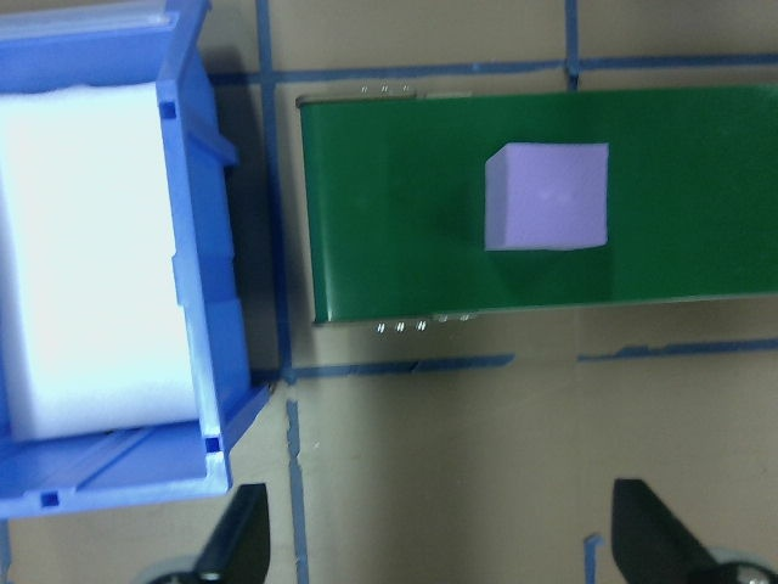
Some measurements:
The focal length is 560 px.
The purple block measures 7.4 centimetres across.
